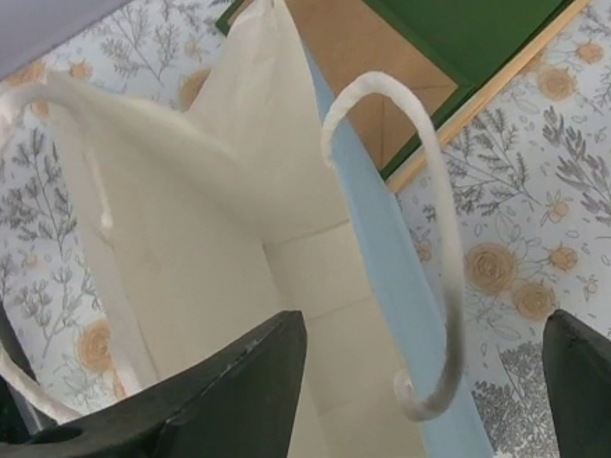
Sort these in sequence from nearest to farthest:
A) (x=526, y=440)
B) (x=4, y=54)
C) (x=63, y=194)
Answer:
1. (x=526, y=440)
2. (x=63, y=194)
3. (x=4, y=54)

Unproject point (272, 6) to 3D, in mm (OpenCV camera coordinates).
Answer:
(-11, -80, 223)

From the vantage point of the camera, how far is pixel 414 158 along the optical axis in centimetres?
46.3

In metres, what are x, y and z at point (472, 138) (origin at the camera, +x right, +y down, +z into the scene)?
(0.132, -0.072, 0.463)

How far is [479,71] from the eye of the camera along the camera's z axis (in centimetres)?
45.7

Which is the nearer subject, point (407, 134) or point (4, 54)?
point (407, 134)

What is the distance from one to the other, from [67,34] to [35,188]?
0.148 metres

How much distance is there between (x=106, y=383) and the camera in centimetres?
49.2

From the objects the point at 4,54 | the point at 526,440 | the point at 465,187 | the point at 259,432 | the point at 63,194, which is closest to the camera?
the point at 259,432

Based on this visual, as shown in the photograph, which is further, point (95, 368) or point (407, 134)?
point (95, 368)

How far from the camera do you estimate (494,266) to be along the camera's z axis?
434 mm

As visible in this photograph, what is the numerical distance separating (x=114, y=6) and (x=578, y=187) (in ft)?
1.442

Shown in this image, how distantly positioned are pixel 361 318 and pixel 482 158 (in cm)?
15.6

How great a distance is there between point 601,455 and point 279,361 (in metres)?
0.063

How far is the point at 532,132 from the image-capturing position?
45.2cm

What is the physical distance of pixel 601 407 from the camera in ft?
0.283

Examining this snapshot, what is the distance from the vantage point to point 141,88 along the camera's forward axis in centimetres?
55.2

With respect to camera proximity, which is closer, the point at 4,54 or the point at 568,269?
the point at 568,269

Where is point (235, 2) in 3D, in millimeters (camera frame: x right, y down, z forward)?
(-57, -195, 541)

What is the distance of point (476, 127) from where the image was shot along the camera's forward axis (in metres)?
0.465

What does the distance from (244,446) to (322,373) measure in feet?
1.117

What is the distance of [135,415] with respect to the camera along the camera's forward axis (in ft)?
0.286

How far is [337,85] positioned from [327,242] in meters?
0.134
